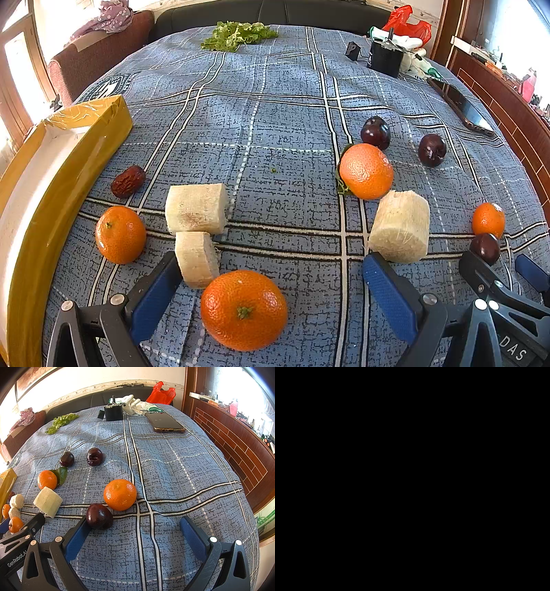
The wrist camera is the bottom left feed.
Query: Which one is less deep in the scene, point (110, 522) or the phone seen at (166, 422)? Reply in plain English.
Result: Point (110, 522) is nearer the lens.
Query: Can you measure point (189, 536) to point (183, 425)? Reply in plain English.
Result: Looks like 27.5 centimetres.
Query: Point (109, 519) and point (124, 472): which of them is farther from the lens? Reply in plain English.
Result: The farther one is point (124, 472).
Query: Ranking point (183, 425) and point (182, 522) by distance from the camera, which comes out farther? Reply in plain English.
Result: Point (183, 425).
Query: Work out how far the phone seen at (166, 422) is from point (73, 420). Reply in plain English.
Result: My estimate is 41.1 centimetres.
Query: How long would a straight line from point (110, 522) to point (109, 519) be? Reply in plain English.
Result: approx 0.4 centimetres
